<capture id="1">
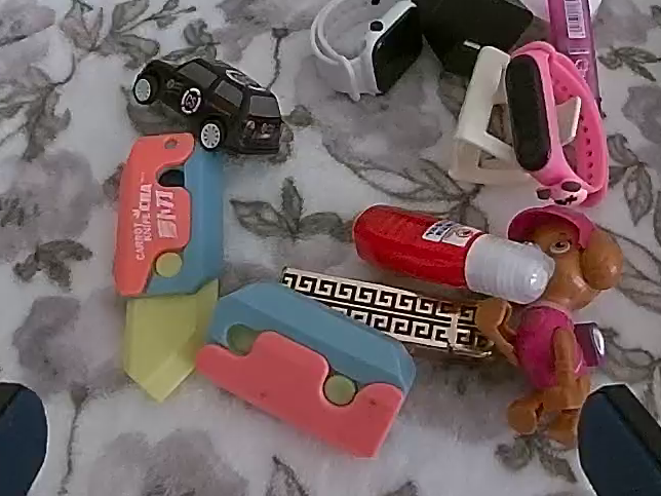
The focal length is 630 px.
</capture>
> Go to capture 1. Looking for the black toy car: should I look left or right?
left
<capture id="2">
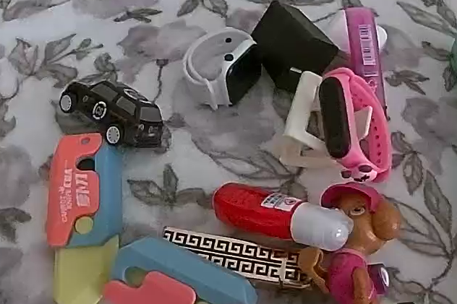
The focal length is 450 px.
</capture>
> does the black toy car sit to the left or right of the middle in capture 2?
left
